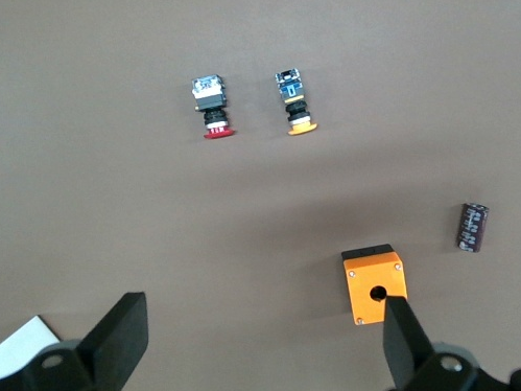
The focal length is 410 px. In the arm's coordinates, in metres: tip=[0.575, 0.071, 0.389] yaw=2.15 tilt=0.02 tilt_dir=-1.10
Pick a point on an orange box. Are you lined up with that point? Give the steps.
Orange box: pixel (373, 269)
Where the gripper would land: (290, 169)
Offset right in the picture ≈ 0.106 m
Offset up in the picture ≈ -0.122 m
Picture right, in the arm's axes = (cos(yaw), sin(yaw)) = (cos(2.15), sin(2.15)) = (-0.547, 0.837)
Picture up, in the arm's axes = (-sin(yaw), cos(yaw)) = (-0.837, -0.547)
Move = offset right × picture right + offset up × picture up = 0.106 × (-0.547, 0.837) + (-0.122) × (-0.837, -0.547) = (0.044, 0.155) m
Goal = tip + move = (0.575, 0.071) + (0.044, 0.155) = (0.619, 0.226) m
Distance to move = √(0.044² + 0.155²) = 0.161 m
Lined up (within 0.02 m)? 0.161 ≥ 0.02, so no
